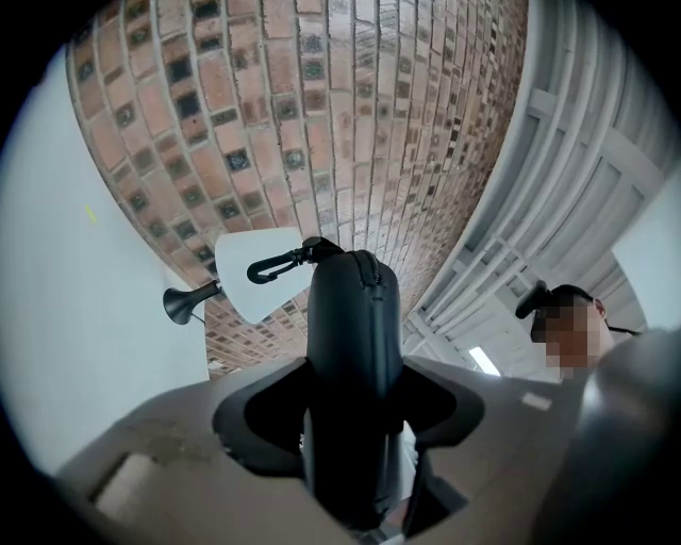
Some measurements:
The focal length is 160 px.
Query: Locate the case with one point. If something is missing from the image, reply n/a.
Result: x=351, y=320
